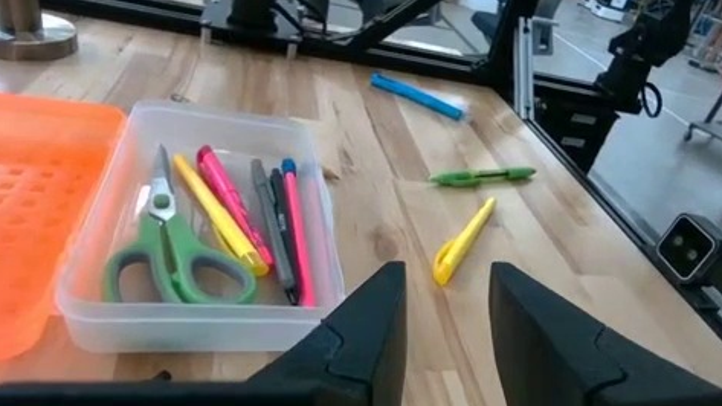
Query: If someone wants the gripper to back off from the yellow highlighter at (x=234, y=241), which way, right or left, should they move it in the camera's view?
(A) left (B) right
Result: B
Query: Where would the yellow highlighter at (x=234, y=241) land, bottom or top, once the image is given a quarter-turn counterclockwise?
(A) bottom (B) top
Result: A
